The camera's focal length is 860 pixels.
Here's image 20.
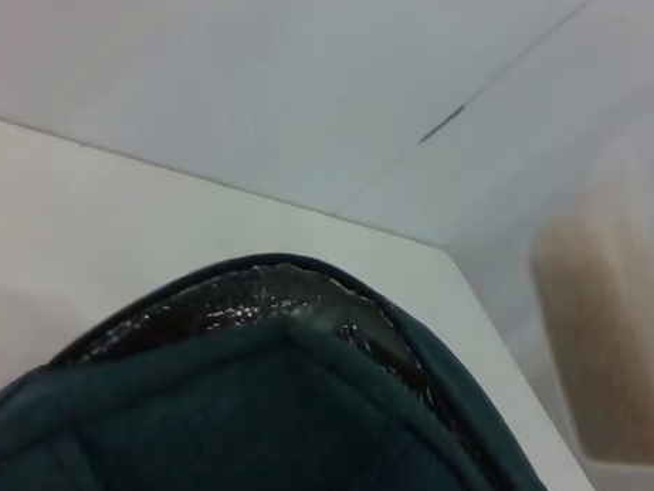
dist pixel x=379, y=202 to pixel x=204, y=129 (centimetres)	23.4
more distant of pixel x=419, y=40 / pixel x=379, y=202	pixel x=379, y=202
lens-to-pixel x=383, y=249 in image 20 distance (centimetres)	78.4
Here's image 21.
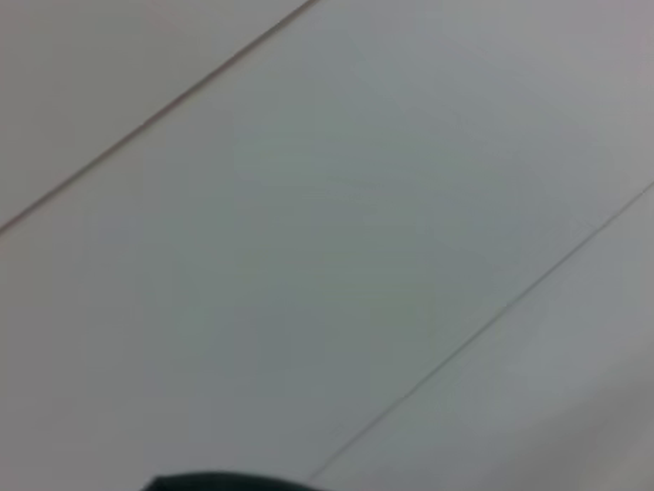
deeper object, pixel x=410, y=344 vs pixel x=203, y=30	pixel x=410, y=344
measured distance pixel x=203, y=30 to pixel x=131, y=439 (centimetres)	26.7
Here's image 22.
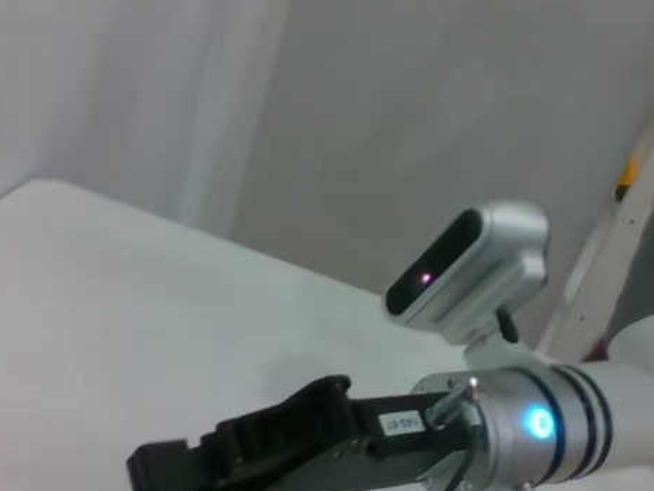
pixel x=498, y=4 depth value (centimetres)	153.8
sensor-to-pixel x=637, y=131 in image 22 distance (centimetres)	163.7
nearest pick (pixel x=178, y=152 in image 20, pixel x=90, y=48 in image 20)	pixel x=90, y=48 in image 20
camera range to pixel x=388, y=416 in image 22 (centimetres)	36.0
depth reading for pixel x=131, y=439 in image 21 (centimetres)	55.2
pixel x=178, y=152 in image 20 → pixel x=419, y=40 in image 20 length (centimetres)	17.2
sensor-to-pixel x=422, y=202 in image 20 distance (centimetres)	78.5
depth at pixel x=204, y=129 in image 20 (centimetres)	55.2
